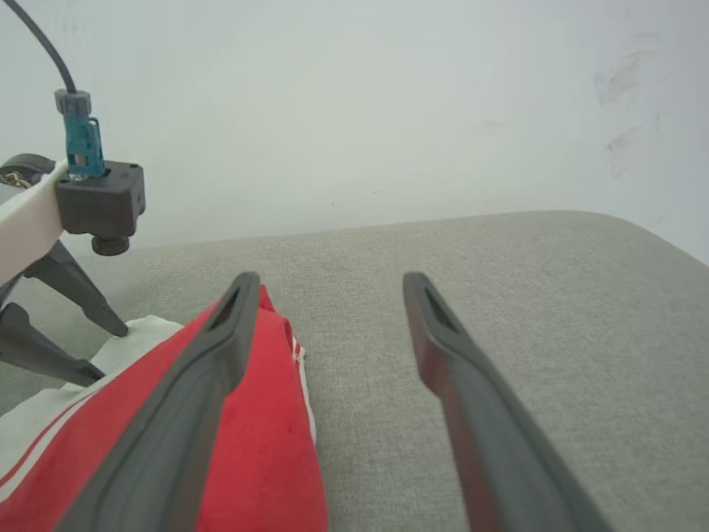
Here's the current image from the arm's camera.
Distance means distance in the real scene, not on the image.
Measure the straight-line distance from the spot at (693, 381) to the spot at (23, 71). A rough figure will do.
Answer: About 0.76 m.
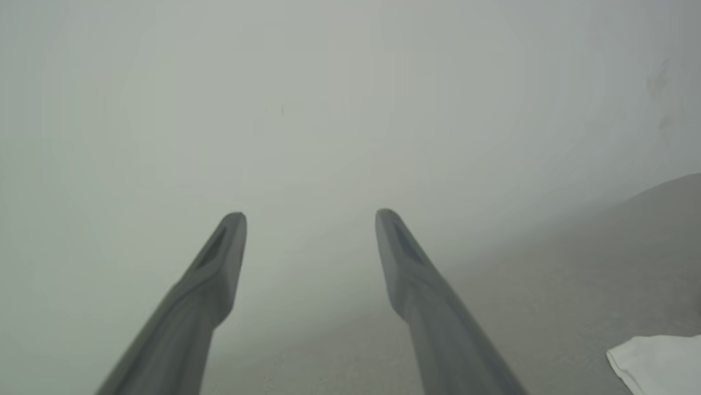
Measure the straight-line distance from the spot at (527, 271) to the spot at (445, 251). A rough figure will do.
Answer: About 0.20 m.
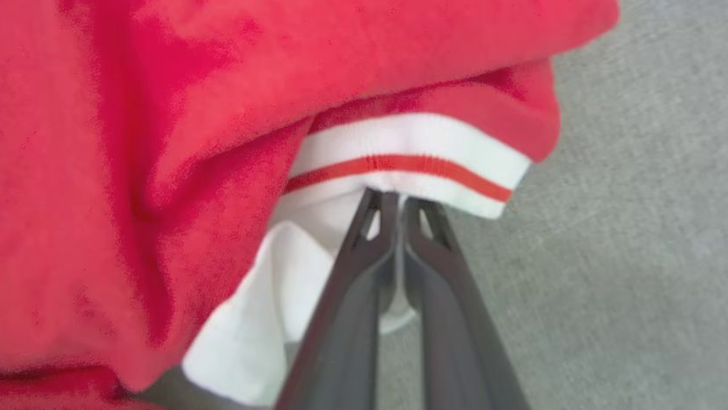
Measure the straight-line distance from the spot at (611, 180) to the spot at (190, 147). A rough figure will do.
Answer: About 0.13 m.
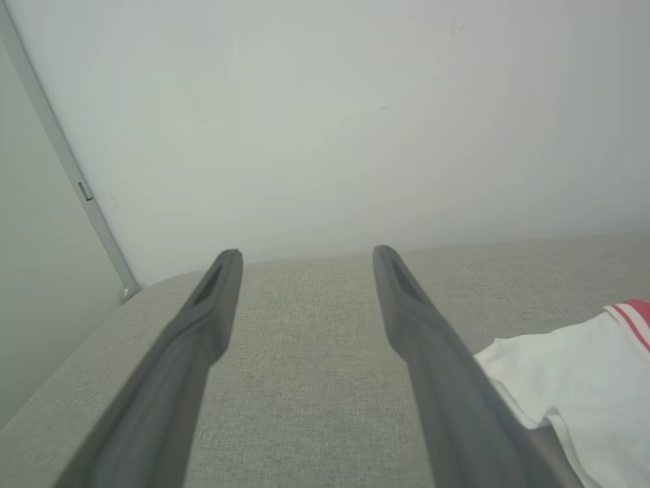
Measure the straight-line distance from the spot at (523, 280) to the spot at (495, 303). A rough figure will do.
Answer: About 0.05 m.
